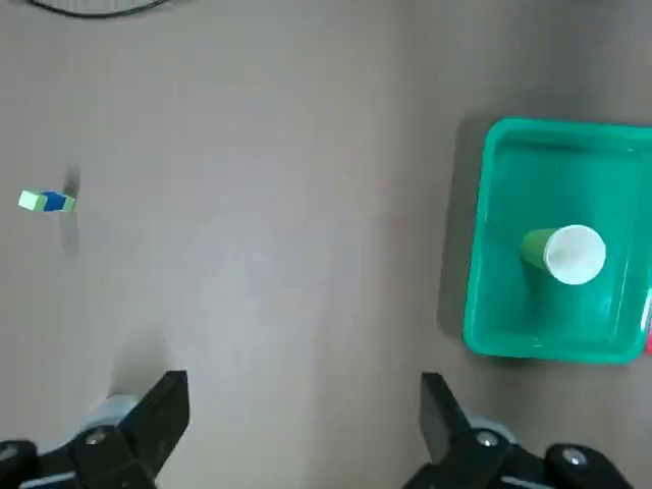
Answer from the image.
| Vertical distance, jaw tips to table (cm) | 43.2 |
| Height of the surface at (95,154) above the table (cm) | 0.0 |
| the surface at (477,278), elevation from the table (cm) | 2.6 |
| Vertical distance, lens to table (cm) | 58.1 |
